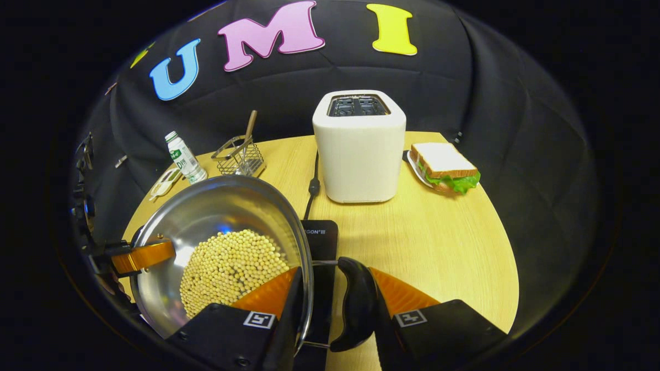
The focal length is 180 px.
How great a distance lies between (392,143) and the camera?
205 millimetres

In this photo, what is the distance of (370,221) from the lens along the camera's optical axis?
10.53 inches

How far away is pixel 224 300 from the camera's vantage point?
0.444 ft

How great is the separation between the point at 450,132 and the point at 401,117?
0.677 meters

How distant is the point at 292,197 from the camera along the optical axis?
0.343m

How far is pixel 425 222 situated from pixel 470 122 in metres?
0.691

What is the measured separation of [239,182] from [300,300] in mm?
161

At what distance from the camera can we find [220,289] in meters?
0.148

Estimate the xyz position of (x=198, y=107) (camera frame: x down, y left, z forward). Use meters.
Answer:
(-0.393, 0.564, 0.528)

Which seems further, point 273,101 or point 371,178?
point 273,101

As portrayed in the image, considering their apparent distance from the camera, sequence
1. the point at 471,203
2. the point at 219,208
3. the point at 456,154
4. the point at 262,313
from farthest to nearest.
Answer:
the point at 456,154 → the point at 471,203 → the point at 219,208 → the point at 262,313

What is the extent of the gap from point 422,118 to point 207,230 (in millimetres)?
797

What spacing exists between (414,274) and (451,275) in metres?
0.059

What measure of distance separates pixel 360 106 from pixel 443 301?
1.171 feet

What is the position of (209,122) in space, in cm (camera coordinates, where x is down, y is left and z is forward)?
(-32.3, 52.6, 59.4)

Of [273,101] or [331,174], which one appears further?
[273,101]

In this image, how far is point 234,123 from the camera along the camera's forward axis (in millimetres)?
621

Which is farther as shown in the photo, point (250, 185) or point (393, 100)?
point (393, 100)

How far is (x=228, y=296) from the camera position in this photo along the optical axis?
14.1cm

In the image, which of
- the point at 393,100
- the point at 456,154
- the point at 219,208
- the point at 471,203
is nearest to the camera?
the point at 219,208

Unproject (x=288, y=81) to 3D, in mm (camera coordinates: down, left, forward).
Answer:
(-419, 149, 512)

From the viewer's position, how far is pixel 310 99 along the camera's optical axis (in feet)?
1.868

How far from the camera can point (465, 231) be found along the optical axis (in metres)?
0.214
